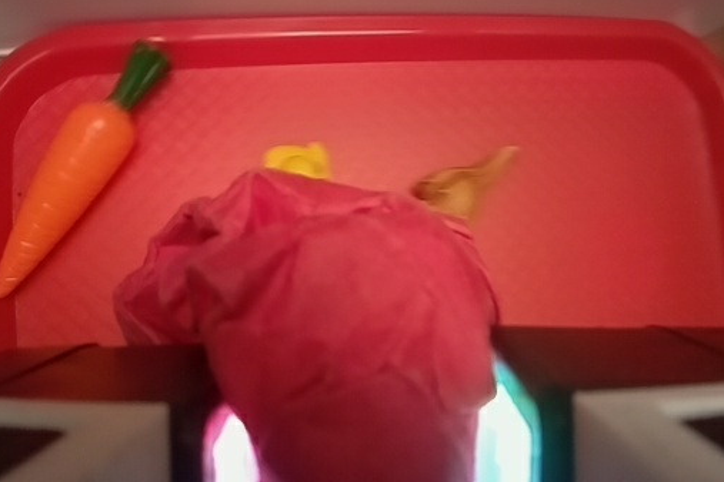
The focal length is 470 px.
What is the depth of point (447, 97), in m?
0.249
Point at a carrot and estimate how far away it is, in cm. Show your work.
Position in the image: (94, 139)
Edge pixels: (46, 152), (100, 189)
Span in the image = sqrt((100 - 46)**2 + (189 - 152)**2) = 65 px
Real span ~ 2.7 cm
Distance = focal length * real span / span in the image = 470 * 2.7 / 65 = 19.5 cm
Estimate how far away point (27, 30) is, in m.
0.218
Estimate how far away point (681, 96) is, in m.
0.274
